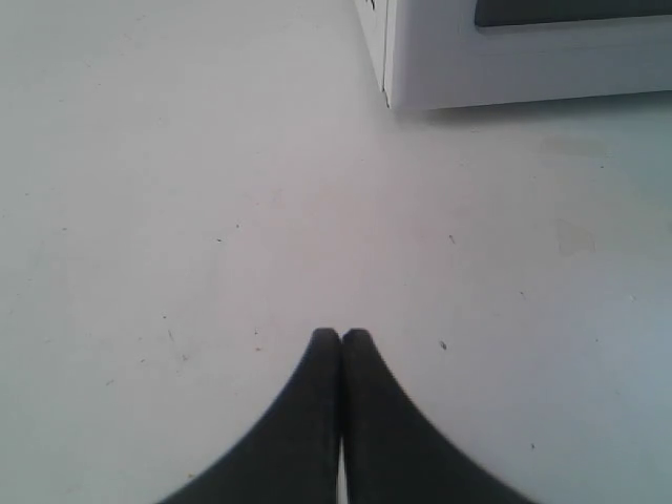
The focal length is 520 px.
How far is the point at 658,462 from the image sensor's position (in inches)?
8.40

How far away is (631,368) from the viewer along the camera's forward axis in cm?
24.5

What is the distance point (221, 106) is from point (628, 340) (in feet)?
1.098

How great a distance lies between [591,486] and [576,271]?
0.388ft

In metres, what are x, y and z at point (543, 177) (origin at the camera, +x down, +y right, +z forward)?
(-0.034, 0.141, 0.349)

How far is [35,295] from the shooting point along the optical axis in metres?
0.288

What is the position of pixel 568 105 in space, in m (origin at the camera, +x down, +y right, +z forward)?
(-0.097, 0.185, 0.412)

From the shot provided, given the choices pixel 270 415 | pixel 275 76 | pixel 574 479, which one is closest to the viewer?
pixel 270 415

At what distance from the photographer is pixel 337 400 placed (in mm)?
88

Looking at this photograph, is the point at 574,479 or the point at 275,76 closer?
the point at 574,479

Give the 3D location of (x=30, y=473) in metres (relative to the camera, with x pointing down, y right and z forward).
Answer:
(0.103, -0.128, 0.220)

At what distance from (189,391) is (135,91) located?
30.4 cm

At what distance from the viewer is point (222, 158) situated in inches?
14.83

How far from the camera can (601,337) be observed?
258 mm

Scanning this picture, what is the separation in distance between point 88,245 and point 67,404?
0.348 ft

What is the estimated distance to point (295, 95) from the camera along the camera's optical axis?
442 millimetres

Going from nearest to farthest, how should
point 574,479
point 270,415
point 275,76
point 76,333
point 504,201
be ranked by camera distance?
point 270,415 → point 574,479 → point 76,333 → point 504,201 → point 275,76

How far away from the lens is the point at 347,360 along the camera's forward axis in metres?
0.099

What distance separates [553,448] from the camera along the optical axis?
21.8 cm

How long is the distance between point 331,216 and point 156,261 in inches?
4.24

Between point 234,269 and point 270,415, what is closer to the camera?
point 270,415

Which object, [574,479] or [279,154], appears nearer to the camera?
[574,479]

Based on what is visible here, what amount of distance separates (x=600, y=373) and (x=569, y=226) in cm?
10.2
